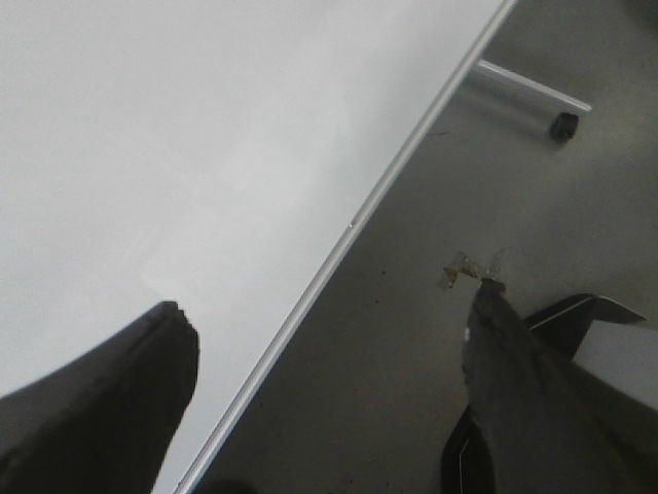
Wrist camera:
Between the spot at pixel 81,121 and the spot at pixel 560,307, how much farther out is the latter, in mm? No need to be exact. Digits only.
683
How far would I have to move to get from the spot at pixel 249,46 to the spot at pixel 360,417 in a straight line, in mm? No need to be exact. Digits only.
855
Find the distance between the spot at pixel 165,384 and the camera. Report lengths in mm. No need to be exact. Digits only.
100
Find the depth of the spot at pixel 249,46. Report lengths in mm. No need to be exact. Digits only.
357
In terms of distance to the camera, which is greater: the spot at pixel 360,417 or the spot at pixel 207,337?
spot at pixel 360,417
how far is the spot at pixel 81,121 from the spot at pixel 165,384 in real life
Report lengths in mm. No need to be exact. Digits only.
249
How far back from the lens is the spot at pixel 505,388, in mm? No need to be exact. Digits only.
97
